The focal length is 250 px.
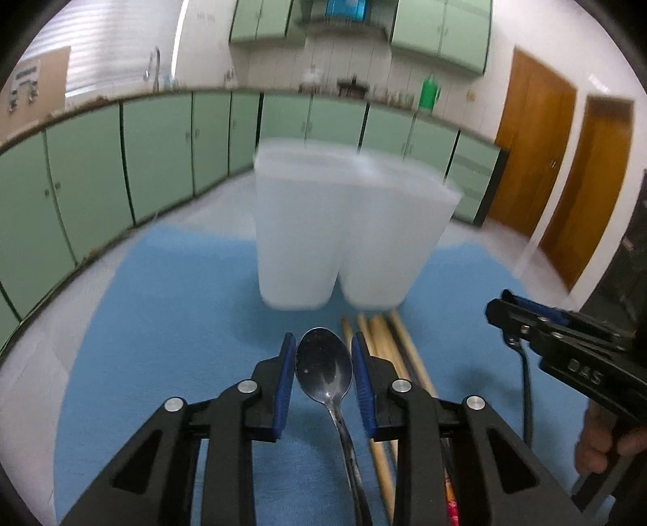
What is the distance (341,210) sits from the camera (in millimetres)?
149

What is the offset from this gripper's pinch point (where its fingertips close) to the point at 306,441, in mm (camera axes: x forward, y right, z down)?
(3, -11, 72)

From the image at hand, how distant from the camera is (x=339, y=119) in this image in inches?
65.77

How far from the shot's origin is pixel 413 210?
0.509ft

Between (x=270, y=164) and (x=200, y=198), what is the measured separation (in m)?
1.63

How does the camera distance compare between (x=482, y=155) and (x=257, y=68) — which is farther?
(x=257, y=68)

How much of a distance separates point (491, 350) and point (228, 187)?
1.88 meters

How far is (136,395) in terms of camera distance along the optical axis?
12.7 cm

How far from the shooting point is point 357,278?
0.22 meters

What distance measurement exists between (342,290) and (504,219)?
2743 millimetres

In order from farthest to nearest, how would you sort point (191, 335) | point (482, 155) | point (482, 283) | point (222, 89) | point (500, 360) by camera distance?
point (482, 155), point (222, 89), point (482, 283), point (500, 360), point (191, 335)

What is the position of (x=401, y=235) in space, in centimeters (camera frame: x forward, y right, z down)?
(17.3, 5.7, -2.9)

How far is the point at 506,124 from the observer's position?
1538 millimetres

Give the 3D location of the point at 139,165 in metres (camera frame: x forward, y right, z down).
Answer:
(0.929, -0.956, -0.574)

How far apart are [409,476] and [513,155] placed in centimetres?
276.3

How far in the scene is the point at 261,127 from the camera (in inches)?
73.73

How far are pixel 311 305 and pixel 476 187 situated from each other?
6.537 ft

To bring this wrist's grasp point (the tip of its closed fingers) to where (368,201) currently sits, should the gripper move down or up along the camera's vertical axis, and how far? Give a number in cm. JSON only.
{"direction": "up", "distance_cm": 8.1}

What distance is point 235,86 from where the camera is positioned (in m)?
1.87

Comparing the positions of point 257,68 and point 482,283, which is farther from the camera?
point 257,68

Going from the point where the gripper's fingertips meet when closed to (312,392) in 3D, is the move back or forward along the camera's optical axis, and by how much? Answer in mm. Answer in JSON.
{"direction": "back", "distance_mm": 21}

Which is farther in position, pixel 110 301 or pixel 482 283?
pixel 482 283

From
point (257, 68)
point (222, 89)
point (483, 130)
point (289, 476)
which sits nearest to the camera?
point (289, 476)

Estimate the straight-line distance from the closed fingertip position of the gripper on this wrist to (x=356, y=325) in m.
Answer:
0.09

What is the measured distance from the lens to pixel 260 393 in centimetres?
7.4

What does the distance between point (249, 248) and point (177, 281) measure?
0.308 feet

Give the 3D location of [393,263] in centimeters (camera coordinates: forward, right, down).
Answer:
(19.4, 5.6, -1.0)
